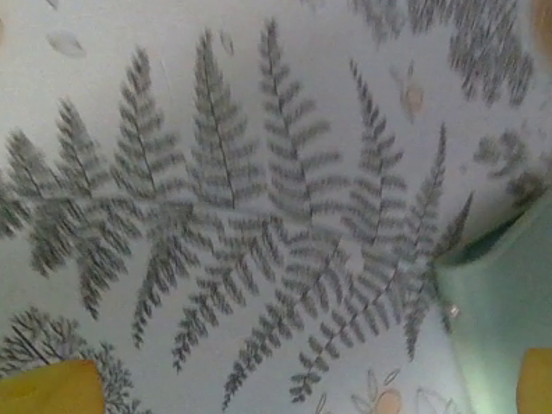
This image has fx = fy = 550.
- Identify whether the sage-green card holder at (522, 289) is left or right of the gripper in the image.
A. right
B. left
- A
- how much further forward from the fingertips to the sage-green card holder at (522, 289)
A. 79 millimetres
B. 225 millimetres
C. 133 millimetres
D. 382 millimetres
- A
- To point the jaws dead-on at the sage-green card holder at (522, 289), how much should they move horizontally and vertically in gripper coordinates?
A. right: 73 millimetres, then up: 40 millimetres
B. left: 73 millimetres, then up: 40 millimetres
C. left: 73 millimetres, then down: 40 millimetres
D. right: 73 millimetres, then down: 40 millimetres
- D
